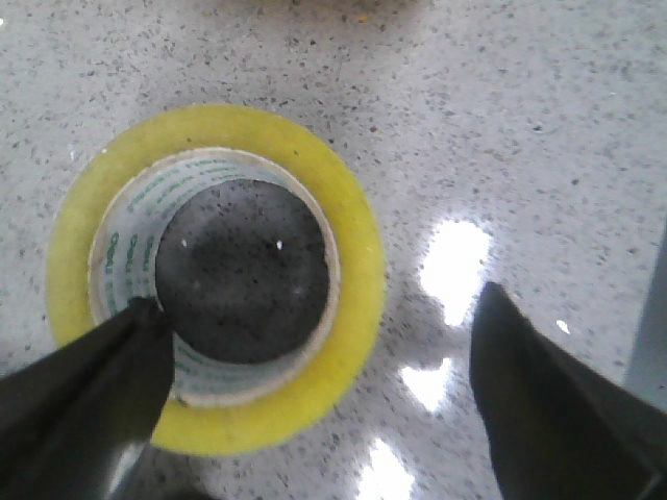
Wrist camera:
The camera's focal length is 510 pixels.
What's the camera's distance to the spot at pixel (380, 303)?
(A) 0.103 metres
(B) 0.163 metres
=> B
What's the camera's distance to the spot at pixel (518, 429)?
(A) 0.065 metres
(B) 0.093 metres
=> B
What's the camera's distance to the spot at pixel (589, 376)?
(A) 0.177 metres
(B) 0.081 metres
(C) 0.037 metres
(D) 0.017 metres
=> B
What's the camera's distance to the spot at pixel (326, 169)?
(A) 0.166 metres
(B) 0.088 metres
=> A
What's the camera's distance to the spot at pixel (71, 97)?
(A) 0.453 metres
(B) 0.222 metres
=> B
